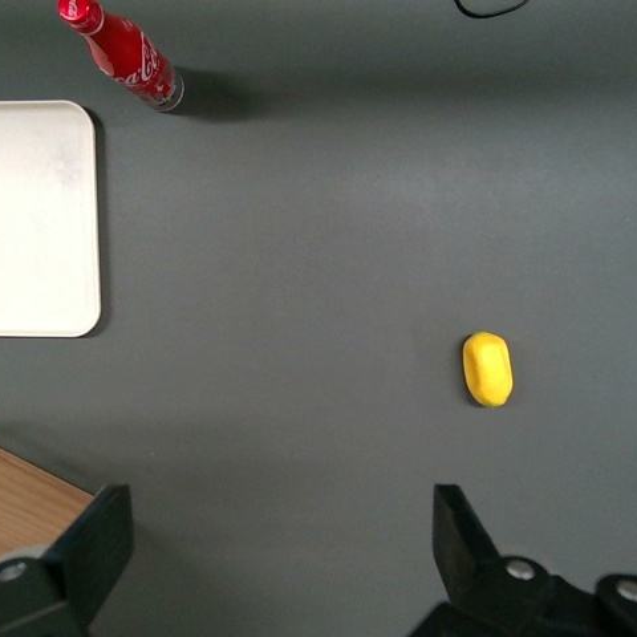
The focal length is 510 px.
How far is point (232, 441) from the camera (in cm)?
60.2
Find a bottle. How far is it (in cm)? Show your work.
Location: (124, 52)
Edge pixels: (101, 69), (140, 29)
Apparent size = √((140 − 101)² + (69 − 29)²) = 56 px
Real size ≈ 5.0 cm
Depth = focal length × real size ÷ apparent size = 510 × 5.0 ÷ 56 = 45.5 cm
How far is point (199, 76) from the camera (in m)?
0.565
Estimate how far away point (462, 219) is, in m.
0.567
